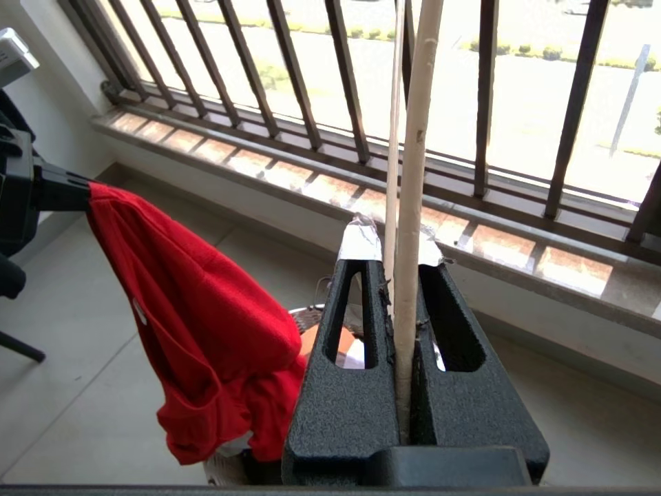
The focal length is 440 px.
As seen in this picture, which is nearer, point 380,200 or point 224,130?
point 380,200

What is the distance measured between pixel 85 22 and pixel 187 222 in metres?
0.61

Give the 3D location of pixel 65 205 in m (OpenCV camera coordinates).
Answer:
(-0.201, -0.032, 0.346)

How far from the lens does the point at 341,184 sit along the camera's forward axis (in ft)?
3.20

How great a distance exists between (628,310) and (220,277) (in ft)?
1.97

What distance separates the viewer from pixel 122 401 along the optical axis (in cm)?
109.2

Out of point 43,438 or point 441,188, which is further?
point 43,438

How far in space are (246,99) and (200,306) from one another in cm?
76.8

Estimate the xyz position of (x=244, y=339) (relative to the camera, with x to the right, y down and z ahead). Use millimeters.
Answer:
(-93, 100, 494)

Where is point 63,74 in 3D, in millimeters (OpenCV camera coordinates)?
(-782, -509, 1335)

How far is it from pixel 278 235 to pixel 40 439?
0.75 m

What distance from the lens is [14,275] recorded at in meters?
0.68

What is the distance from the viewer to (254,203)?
1.18 meters

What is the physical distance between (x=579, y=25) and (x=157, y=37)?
0.96 m

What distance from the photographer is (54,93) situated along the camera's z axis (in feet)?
4.53

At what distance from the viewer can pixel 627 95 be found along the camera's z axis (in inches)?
22.63

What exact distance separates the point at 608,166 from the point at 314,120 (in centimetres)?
55.4

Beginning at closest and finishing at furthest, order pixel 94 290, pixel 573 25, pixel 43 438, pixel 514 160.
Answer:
pixel 573 25 < pixel 514 160 < pixel 43 438 < pixel 94 290

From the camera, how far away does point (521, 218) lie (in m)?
0.76

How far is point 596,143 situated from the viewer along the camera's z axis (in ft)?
2.15

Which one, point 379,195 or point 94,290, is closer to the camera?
point 379,195

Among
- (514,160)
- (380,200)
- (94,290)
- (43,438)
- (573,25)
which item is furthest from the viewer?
(94,290)

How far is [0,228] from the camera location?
0.999 ft
